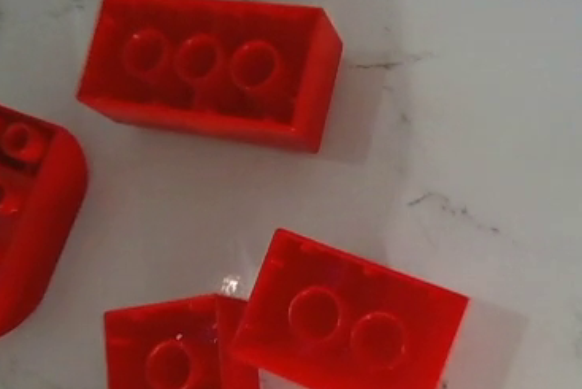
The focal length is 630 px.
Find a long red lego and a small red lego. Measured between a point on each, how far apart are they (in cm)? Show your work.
Long red lego: pixel (360, 332), depth: about 13.9 cm
Small red lego: pixel (237, 70), depth: about 15.5 cm
Difference across the image: about 7.1 cm
Depth difference = 15.5 - 13.9 = 1.6 cm
Total distance = sqrt(difference across the image^2 + depth difference^2) = sqrt(7.1^2 + 1.6^2) = 7.3 cm
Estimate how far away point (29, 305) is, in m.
0.181
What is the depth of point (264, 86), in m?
0.153
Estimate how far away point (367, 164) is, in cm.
16.7
